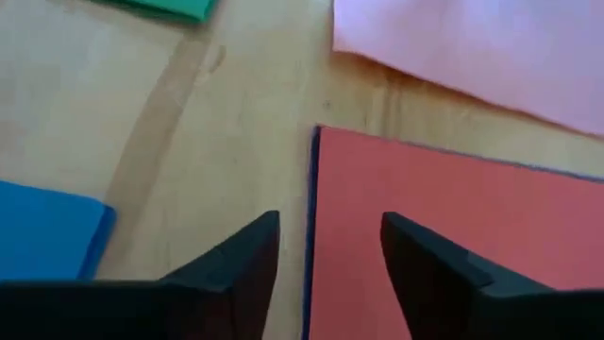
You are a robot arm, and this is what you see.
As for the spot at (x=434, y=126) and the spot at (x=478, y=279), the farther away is the spot at (x=434, y=126).
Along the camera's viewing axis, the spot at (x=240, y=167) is 130 millimeters out.
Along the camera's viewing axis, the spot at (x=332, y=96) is 155 millimeters out.
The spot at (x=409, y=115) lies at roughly 162 millimeters from the camera.
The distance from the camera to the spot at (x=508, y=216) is 154 millimeters.
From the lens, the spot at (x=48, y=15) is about 134 millimeters away.
